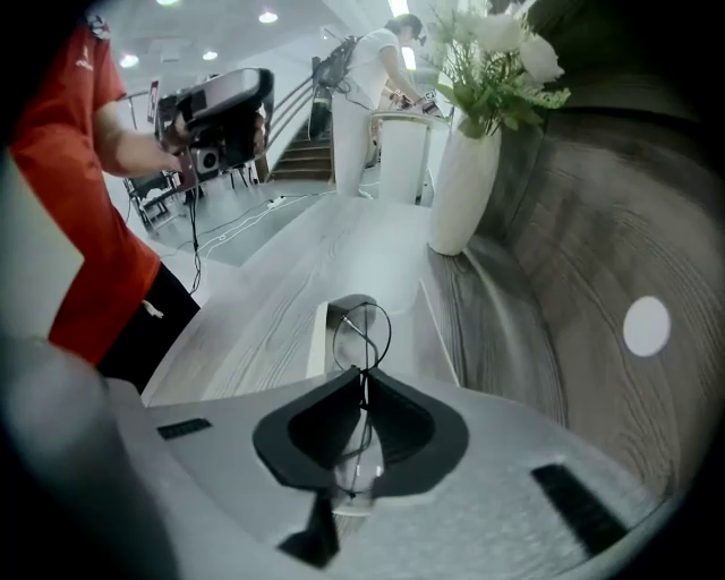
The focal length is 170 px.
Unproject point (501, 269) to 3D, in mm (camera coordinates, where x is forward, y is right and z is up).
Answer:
(249, 239, 29)

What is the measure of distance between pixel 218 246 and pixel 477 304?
181.9 cm

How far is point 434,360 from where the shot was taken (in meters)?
0.15

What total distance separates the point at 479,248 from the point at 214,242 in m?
1.92

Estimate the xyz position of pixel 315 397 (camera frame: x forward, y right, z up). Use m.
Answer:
(0.067, -0.021, -0.050)

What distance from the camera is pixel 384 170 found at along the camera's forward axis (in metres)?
1.10

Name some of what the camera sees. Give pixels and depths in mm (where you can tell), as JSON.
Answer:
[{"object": "case", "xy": [320, 347], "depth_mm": 139}, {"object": "vase", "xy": [465, 187], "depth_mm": 185}, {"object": "glasses", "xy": [364, 330]}]

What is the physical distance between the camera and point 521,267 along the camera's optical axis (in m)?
0.25

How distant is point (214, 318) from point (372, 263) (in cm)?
22.6

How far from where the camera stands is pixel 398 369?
0.483 feet

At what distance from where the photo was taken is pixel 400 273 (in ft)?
0.77

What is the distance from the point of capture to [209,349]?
5.78 inches

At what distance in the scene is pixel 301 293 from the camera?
0.21 m

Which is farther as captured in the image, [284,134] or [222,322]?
[284,134]

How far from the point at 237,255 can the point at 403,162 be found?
141.9 cm

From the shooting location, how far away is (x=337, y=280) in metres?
0.22

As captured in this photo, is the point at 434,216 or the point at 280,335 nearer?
the point at 280,335

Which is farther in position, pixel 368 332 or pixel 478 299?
pixel 478 299
